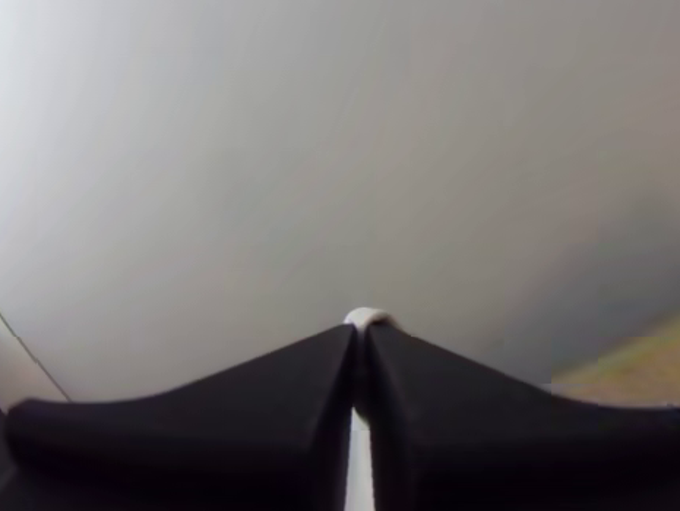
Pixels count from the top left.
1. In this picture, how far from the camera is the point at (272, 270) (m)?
The camera is 0.770 m from the point at (272, 270).
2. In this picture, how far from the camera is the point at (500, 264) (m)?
The camera is 0.672 m from the point at (500, 264).
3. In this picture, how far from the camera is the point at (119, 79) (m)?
The camera is 0.676 m from the point at (119, 79).
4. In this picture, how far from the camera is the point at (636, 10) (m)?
The camera is 0.469 m from the point at (636, 10).
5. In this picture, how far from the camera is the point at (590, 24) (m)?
The camera is 0.494 m from the point at (590, 24).
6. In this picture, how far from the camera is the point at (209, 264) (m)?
The camera is 0.797 m from the point at (209, 264).
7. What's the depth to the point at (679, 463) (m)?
Depth: 0.039 m.
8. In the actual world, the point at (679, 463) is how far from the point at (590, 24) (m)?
It's about 0.599 m.
